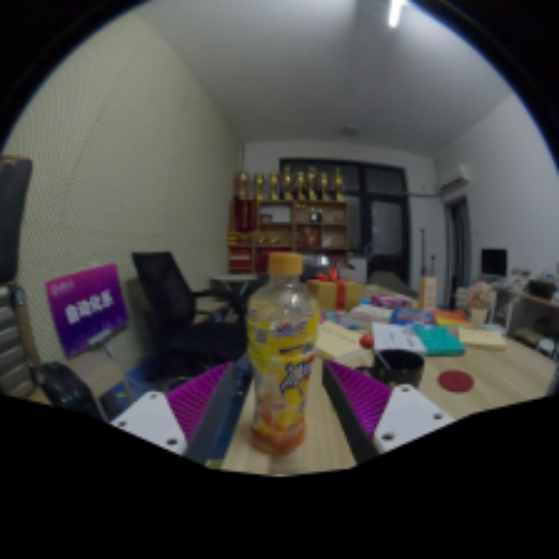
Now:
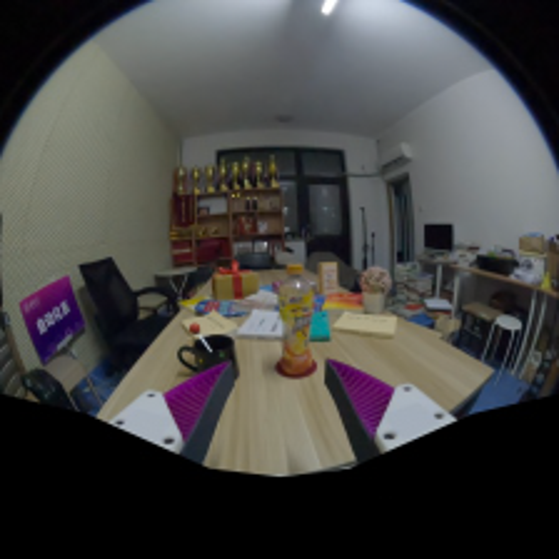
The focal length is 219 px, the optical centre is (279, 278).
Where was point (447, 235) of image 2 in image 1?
[503, 261]
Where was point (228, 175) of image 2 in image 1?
[293, 185]
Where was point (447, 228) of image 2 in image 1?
[503, 253]
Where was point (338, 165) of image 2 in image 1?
[399, 184]
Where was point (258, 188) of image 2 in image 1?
[323, 200]
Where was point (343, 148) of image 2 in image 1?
[404, 166]
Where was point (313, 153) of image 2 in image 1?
[376, 169]
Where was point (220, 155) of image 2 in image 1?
[283, 164]
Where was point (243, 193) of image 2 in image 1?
[308, 204]
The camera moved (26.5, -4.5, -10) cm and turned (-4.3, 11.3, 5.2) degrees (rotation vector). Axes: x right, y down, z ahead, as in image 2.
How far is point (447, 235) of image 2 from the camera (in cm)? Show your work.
Same point in image 1: (503, 261)
Lens distortion: too large to triangulate
Depth by eye ≈ 208.0 cm
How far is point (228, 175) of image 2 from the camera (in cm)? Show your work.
Same point in image 1: (293, 185)
Lens distortion: too large to triangulate
Depth by eye ≈ 321.4 cm
